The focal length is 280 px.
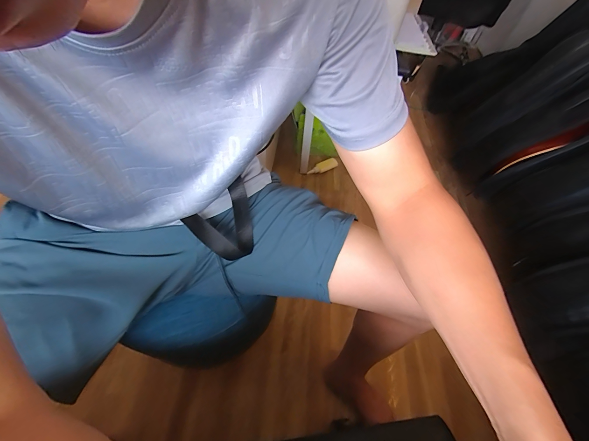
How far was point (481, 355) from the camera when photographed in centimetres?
22.6

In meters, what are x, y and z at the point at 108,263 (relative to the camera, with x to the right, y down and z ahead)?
(-0.252, 0.058, 0.380)

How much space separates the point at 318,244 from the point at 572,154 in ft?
2.959

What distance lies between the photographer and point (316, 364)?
81.9cm

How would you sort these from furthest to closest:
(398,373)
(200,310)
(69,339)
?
1. (398,373)
2. (200,310)
3. (69,339)

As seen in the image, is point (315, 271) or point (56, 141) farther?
point (315, 271)

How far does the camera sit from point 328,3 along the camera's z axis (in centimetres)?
20.0

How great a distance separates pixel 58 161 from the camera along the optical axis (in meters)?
0.216

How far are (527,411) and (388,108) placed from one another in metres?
0.253

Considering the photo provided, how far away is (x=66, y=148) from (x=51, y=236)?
204 millimetres

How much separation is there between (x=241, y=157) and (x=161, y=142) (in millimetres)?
74

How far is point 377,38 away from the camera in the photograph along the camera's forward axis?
23.1 centimetres

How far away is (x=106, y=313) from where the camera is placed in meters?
0.391

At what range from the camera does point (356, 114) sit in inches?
10.07

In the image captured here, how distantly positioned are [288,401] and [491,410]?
678 mm

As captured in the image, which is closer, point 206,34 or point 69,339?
point 206,34

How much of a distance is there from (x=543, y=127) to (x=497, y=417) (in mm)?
1138

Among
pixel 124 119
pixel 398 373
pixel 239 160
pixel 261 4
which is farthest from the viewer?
pixel 398 373

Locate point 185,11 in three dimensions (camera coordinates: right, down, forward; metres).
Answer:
(-0.072, -0.137, 0.185)

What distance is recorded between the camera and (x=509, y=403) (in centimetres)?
20.2

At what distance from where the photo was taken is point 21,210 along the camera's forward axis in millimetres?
331

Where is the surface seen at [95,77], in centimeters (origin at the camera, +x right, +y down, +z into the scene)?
(-14.3, -10.4, 20.3)

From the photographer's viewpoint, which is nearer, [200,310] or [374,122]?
[374,122]
